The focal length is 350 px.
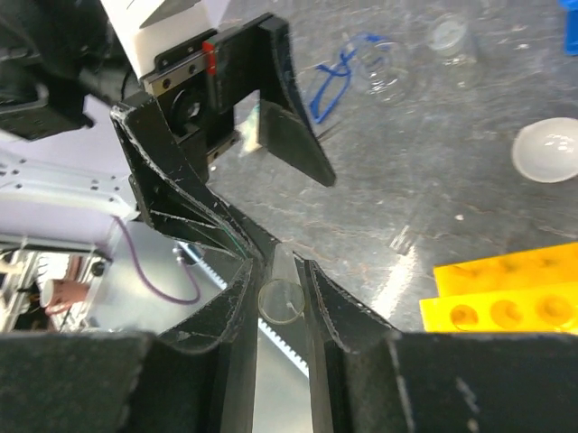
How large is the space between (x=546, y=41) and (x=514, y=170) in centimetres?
14.5

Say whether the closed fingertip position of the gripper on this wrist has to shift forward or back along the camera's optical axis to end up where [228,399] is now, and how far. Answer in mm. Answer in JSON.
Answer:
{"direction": "back", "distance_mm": 80}

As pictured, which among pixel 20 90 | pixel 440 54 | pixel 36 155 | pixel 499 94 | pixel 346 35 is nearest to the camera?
pixel 20 90

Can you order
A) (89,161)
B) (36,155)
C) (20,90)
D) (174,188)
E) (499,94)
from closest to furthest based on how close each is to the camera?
(174,188), (20,90), (499,94), (36,155), (89,161)

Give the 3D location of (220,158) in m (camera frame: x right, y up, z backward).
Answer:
(-0.127, 0.113, -0.677)

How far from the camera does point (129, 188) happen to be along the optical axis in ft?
1.758

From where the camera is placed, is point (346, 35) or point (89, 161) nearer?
point (346, 35)

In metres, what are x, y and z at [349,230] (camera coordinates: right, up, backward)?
(0.084, -0.018, -0.484)

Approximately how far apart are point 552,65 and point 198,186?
0.399 m

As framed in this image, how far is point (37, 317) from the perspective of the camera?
4.623 ft

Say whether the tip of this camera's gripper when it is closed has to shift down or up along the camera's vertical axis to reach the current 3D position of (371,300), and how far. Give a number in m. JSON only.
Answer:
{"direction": "down", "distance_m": 0.085}

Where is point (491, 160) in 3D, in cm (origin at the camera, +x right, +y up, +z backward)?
(22.8, 6.4, -39.0)

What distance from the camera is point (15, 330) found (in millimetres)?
1308

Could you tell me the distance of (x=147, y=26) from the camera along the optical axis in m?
0.176

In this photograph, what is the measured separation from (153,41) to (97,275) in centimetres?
83.6

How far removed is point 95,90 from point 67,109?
3.4cm

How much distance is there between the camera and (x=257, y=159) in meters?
0.616

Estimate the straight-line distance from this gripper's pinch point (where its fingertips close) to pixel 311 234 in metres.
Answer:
0.373

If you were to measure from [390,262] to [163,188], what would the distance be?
313 millimetres

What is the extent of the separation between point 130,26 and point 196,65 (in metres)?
0.042

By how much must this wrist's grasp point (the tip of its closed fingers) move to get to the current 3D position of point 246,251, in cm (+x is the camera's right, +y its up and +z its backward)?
(-2.3, 0.0, -6.9)

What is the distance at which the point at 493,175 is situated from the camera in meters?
0.386

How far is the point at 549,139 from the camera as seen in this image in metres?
0.347

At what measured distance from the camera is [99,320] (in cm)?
84.8

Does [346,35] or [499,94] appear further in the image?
[346,35]

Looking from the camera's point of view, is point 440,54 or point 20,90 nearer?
point 20,90

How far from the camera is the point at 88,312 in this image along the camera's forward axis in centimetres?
88.9
